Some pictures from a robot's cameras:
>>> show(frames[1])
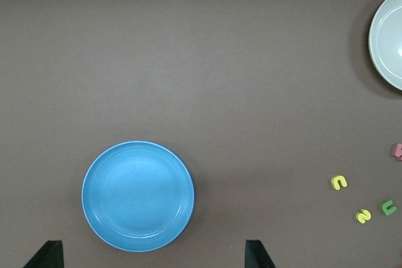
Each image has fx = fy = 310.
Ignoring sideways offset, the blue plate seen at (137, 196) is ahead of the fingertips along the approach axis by 391 mm.
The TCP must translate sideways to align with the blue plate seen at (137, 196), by 56 mm to the left.
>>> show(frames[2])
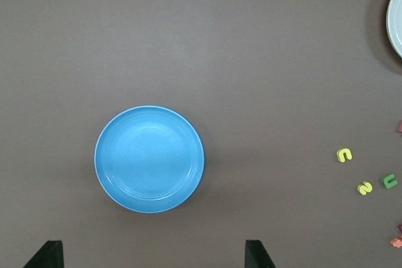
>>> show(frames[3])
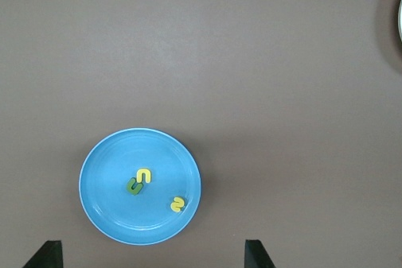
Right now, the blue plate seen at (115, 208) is 379 mm from the gripper tips.
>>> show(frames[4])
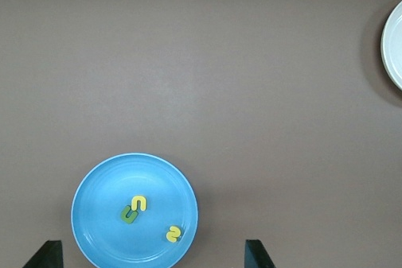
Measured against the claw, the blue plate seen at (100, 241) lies left.
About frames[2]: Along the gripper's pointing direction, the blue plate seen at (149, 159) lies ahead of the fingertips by 412 mm.
